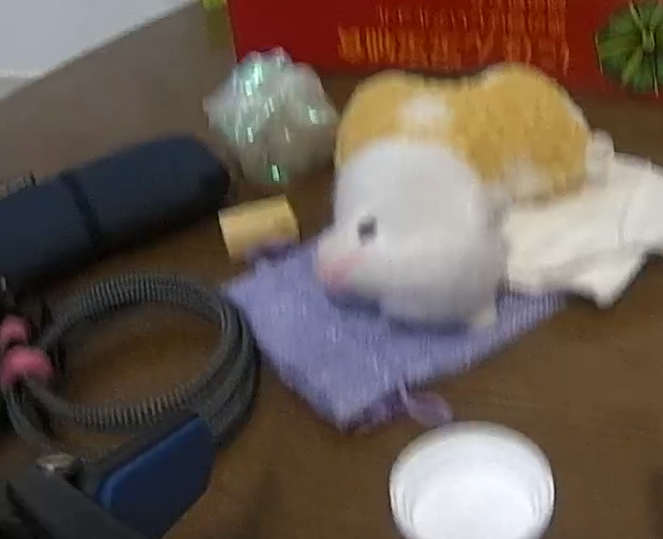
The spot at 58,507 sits 8.0 centimeters from the camera.
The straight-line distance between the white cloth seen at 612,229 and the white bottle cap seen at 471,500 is 13.0 centimeters.
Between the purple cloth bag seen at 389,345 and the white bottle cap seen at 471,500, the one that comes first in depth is the white bottle cap.
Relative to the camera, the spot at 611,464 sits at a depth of 18.9 centimeters.
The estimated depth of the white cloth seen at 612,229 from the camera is 25.1 centimeters.
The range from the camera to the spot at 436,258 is 22.2 centimeters.
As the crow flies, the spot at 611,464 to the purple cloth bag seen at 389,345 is 8.1 centimeters.
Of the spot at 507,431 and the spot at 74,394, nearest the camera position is the spot at 507,431.
